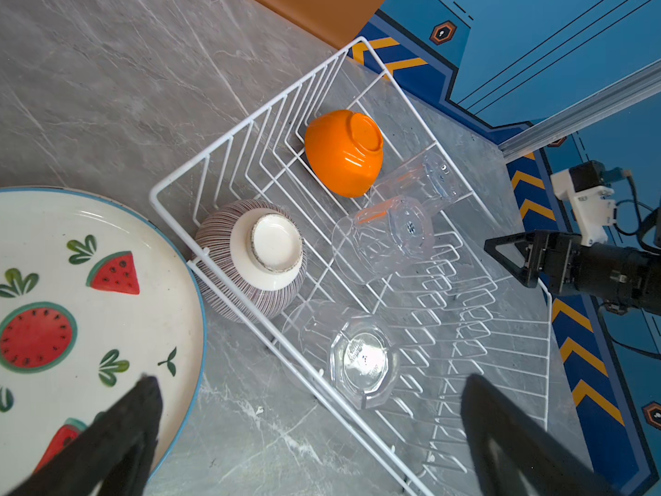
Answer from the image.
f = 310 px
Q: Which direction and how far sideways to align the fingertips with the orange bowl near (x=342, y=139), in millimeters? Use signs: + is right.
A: 38
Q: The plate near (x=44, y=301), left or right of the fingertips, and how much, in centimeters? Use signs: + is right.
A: -18.0
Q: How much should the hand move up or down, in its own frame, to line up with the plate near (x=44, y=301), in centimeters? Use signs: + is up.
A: -5.4
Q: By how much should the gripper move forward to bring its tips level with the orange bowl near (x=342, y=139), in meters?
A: 0.306
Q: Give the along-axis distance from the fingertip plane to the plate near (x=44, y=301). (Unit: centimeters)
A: 10.4
